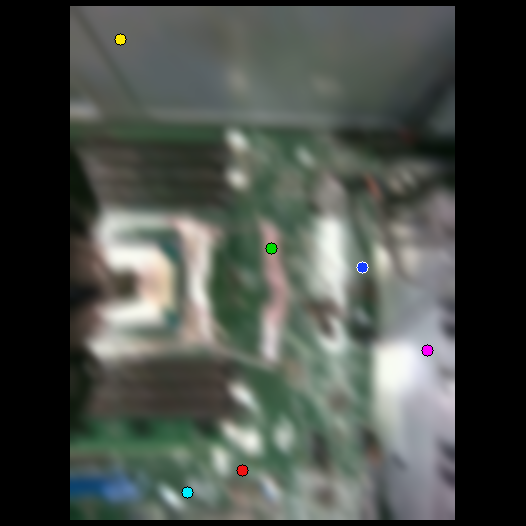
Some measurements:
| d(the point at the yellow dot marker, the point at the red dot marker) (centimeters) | 22.2 |
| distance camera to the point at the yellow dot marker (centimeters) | 11.5 |
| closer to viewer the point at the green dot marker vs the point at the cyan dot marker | point at the green dot marker |
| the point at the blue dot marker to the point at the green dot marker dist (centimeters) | 8.1 |
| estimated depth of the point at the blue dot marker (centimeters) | 19.1 |
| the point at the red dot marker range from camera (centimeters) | 18.8 |
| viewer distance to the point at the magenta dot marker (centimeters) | 20.8 |
